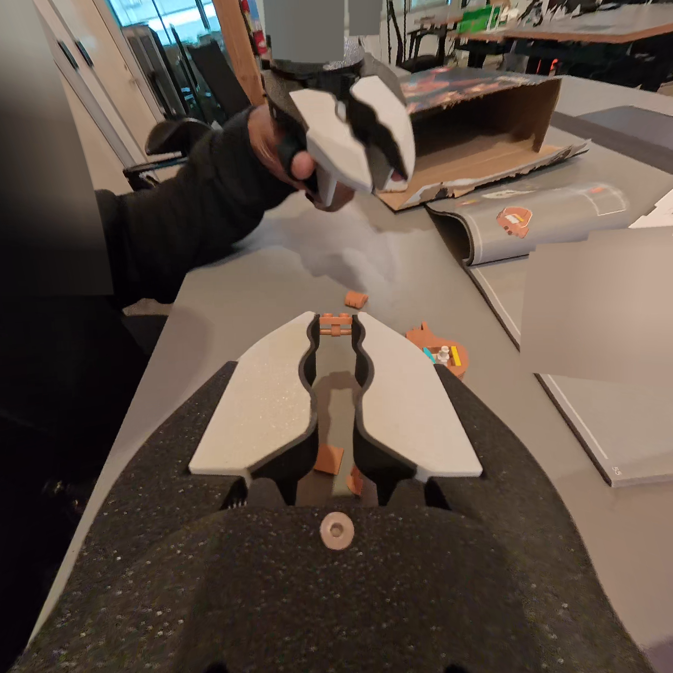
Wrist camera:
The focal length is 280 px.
depth to the point at <646, 135> (centimeters): 38.2
larger camera distance the bar at <335, 325> or the point at <188, 27>: point at <188, 27>
camera range to the grey bench at <255, 277> (centimeters): 31.8
the point at <404, 211> camera range (centimeters): 35.8
the point at <275, 414>/the torn cardboard box at <484, 134> farther from lens: torn cardboard box at <484, 134>
the point at <485, 182> vs the point at <163, 467> depth delta (centimeters): 28.2
line length the torn cardboard box at <484, 134> to the grey bench at <255, 277> (centimeters): 46.1
3D dist the point at <646, 135> to the bar at <335, 325> (centimeters): 55.4
